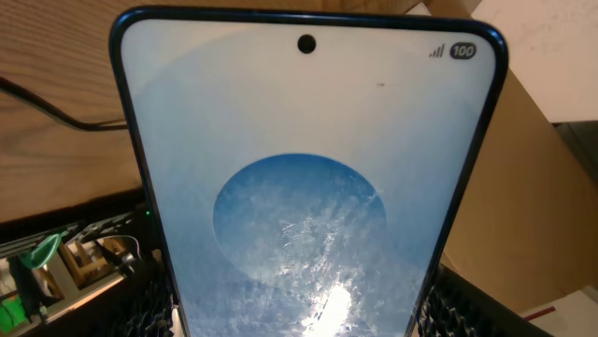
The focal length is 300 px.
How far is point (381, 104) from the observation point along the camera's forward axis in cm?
6.2

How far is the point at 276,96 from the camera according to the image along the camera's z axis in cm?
6.2

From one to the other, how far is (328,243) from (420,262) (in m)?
0.025

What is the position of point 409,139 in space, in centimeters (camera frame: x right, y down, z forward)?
(2.3, -0.6, 6.5)

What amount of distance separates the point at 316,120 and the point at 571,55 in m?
0.757

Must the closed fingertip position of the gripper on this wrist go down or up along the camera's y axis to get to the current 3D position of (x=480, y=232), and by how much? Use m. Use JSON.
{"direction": "down", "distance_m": 0.142}

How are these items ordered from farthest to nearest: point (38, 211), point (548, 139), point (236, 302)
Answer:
point (548, 139) > point (38, 211) > point (236, 302)

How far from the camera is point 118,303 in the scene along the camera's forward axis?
0.072 metres

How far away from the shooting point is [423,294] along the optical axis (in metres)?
0.084

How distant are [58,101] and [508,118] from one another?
3.039 ft

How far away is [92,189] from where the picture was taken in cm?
35.5

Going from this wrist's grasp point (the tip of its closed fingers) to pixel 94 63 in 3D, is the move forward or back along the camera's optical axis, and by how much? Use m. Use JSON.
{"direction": "forward", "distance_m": 0.089}

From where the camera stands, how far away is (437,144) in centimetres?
6.5

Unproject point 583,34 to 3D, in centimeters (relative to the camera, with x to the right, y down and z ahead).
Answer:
(49.1, -23.4, 52.5)

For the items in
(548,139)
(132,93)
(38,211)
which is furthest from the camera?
(548,139)

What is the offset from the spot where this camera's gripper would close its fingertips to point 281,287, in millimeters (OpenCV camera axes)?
(-5, -1, -12)

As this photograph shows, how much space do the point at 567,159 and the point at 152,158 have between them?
99.0cm

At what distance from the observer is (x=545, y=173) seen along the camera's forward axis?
77.5 centimetres

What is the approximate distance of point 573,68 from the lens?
597mm

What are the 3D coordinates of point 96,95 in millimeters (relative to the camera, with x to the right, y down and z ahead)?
(-144, -52, 212)

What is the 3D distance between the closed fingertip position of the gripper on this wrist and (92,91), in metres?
0.199

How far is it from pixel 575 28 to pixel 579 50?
0.153ft

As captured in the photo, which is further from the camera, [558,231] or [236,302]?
[558,231]

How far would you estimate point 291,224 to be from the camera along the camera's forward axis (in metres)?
0.075

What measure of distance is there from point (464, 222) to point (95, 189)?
85.9 centimetres

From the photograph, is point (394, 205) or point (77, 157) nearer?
point (394, 205)

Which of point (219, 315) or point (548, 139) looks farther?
point (548, 139)
